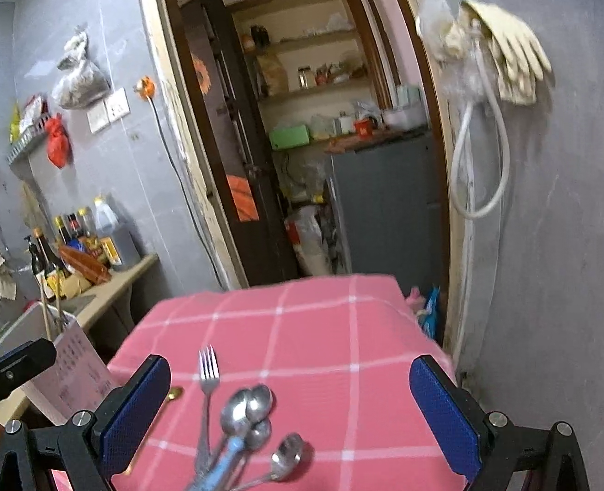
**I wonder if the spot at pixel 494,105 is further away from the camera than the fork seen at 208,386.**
Yes

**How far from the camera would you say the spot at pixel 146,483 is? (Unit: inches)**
7.0 in

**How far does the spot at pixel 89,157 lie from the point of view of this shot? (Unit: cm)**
71.9 cm

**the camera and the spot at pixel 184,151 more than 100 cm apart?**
No

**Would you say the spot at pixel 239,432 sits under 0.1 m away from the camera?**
No

